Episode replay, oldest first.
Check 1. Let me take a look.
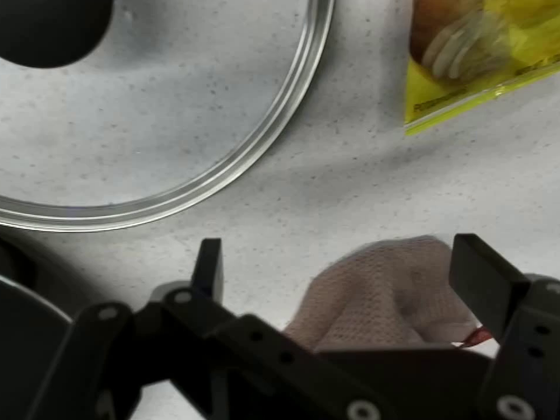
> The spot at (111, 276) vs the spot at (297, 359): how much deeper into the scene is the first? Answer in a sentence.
In this image, the spot at (111, 276) is behind the spot at (297, 359) by roughly 21.5 centimeters.
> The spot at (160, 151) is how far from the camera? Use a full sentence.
The camera's distance to the spot at (160, 151) comes out to 26.1 centimeters.
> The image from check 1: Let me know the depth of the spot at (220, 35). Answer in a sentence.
From where the picture was taken, the spot at (220, 35) is about 23.6 centimeters away.
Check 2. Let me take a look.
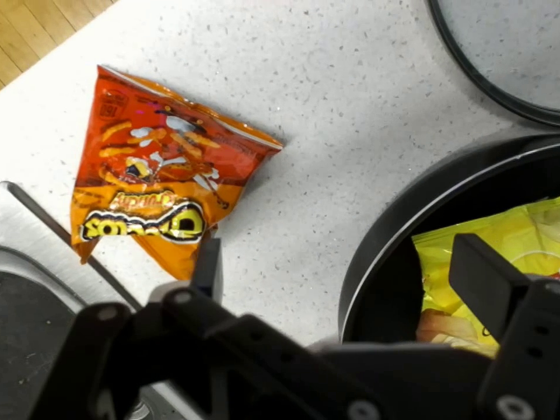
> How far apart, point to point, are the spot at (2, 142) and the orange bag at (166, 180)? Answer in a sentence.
The Euclidean distance from the spot at (2, 142) to the orange bag at (166, 180) measures 12.8 centimeters.
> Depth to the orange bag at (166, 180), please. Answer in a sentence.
The camera sees the orange bag at (166, 180) at a depth of 23.0 centimeters.
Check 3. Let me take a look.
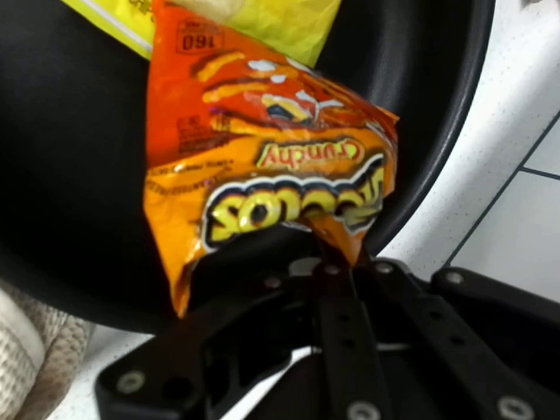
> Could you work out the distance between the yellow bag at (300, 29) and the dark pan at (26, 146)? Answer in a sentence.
A string stretched from the yellow bag at (300, 29) to the dark pan at (26, 146) would measure 13.0 centimeters.
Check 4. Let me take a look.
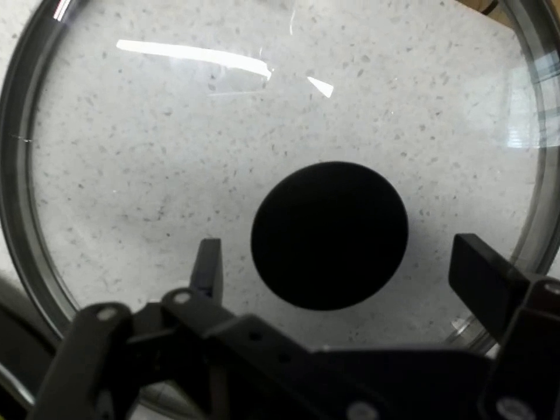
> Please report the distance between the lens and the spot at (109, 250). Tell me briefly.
The spot at (109, 250) is at a depth of 21.3 centimeters.
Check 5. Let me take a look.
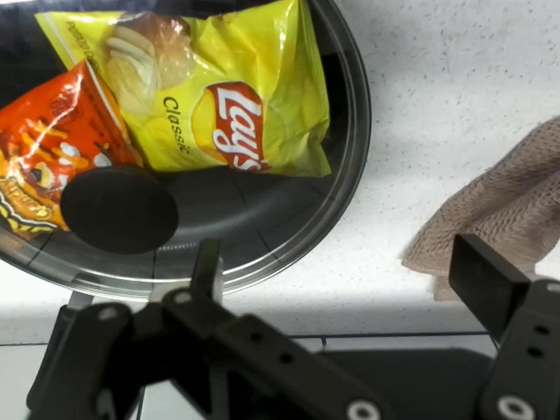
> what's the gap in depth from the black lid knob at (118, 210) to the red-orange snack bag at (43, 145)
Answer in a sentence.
The depth gap between the black lid knob at (118, 210) and the farther red-orange snack bag at (43, 145) is 4.0 centimeters.
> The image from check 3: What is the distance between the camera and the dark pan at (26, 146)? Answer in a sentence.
The distance from the camera to the dark pan at (26, 146) is 17.4 centimeters.
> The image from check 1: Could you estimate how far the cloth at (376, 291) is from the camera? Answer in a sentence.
Looking through the camera, the cloth at (376, 291) is about 29.6 centimeters away.
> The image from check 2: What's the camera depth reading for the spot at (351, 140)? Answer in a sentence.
From where the picture was taken, the spot at (351, 140) is about 29.3 centimeters away.
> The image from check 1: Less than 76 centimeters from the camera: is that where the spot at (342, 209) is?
yes
